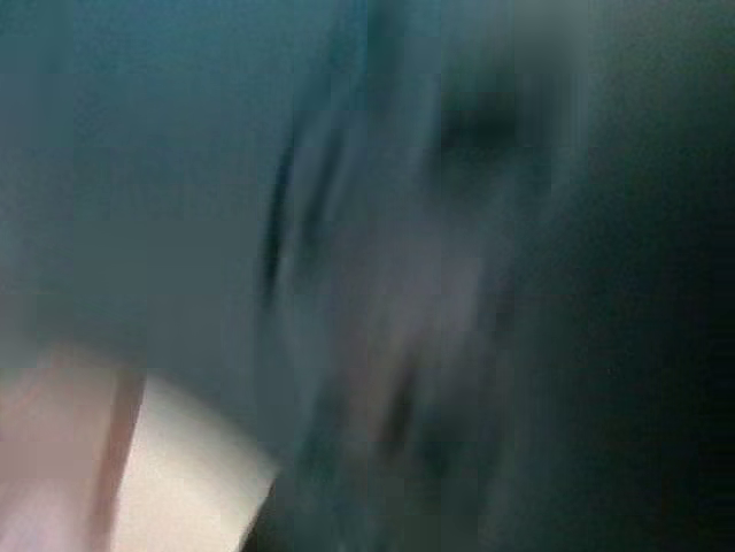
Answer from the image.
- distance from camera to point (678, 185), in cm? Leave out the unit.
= 8.1
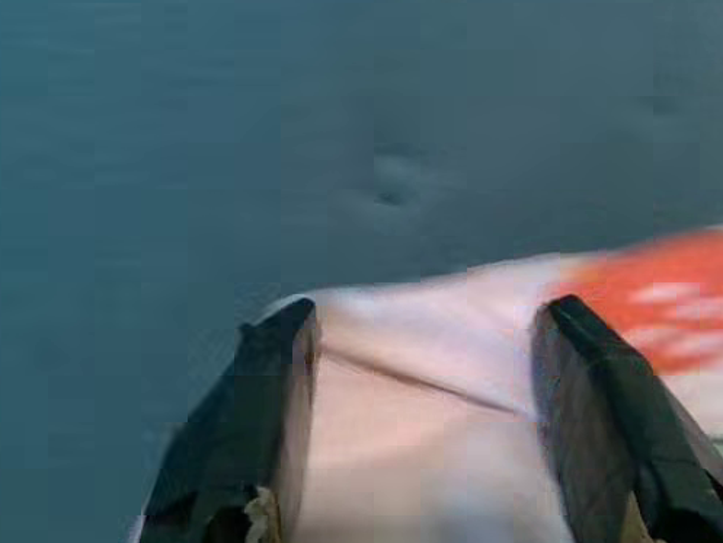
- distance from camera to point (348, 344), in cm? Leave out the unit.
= 11.6
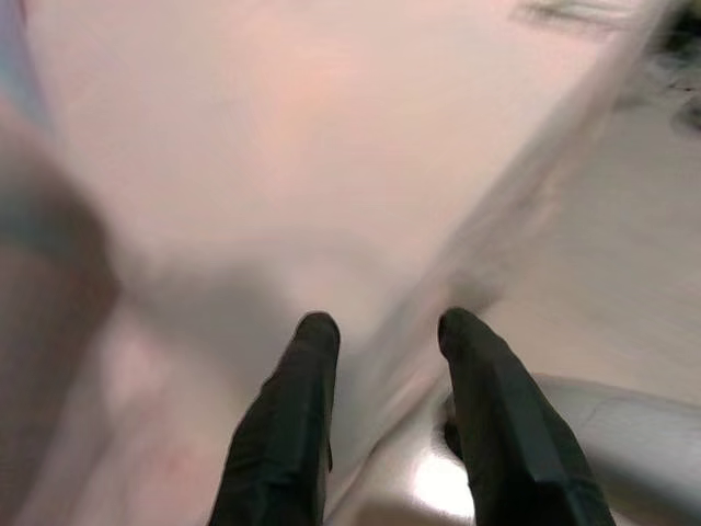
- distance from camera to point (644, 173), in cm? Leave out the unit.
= 89.4
